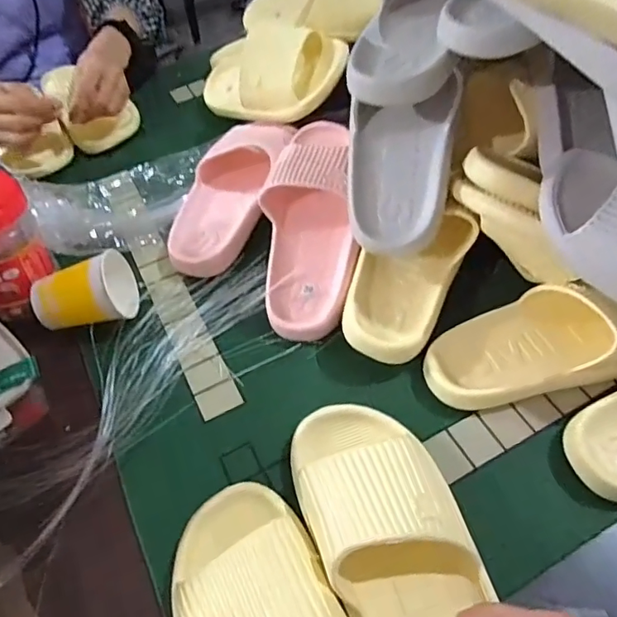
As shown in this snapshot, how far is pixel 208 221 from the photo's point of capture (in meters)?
0.59

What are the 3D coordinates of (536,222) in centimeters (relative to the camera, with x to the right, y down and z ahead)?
(19.2, -7.3, 43.3)

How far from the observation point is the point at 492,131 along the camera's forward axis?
532 millimetres

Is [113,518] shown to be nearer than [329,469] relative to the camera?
No

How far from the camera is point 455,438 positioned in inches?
17.21

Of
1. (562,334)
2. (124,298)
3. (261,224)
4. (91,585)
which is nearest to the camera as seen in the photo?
(91,585)

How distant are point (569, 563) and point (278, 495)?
22.3 centimetres

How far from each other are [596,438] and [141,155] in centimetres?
67.6

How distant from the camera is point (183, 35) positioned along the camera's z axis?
7.672ft

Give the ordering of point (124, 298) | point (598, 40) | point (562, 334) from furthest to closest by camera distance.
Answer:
point (124, 298), point (562, 334), point (598, 40)

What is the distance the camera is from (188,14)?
2.16m

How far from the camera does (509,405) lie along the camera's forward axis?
448 mm

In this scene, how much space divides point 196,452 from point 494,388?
10.39 inches

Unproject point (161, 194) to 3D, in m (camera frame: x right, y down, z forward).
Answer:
(-0.187, -0.145, 0.652)

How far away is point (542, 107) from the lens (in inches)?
18.46

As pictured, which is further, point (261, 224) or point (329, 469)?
point (261, 224)

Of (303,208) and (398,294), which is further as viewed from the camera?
(303,208)

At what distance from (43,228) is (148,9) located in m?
0.48

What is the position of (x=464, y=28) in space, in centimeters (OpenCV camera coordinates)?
(12.4, -22.3, 40.8)

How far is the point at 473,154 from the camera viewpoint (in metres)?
0.47

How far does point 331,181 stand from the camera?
50.8 cm

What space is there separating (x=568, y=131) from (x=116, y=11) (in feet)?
2.29

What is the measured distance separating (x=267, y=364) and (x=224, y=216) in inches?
7.92
